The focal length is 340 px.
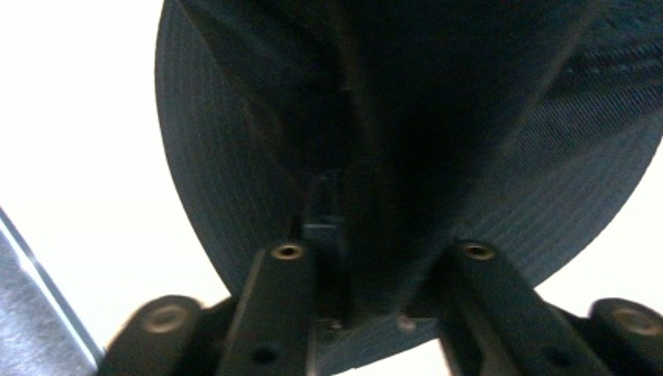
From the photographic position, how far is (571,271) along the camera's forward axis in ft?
0.602

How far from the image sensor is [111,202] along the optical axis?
0.633ft

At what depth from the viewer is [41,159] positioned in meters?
0.196

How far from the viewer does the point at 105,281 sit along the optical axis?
0.195m

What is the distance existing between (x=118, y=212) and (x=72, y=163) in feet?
0.129

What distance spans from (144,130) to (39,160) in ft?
0.221

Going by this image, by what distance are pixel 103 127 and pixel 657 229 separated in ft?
1.009

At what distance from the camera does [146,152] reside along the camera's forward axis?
19.0 centimetres

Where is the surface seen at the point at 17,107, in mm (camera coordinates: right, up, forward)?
(-183, 47, 196)

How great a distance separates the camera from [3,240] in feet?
0.650

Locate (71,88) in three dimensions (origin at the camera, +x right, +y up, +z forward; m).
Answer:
(-0.150, 0.057, 0.193)

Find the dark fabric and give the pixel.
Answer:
[548, 157]

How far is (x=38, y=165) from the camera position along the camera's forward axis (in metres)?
0.196

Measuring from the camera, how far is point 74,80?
193 millimetres

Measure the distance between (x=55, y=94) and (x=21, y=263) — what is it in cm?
10.1
